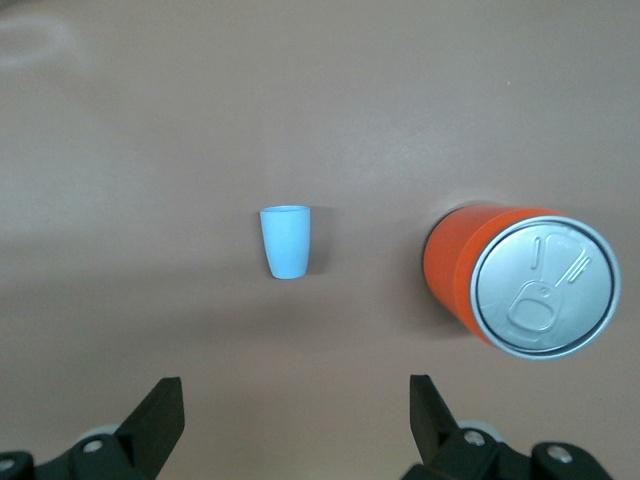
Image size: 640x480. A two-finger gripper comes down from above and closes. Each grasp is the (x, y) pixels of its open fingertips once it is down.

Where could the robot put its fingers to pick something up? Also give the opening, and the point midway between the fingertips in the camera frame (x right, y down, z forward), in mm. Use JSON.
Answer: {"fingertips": [[259, 247], [316, 240]], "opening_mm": 90, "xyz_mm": [-54, 4, 606]}

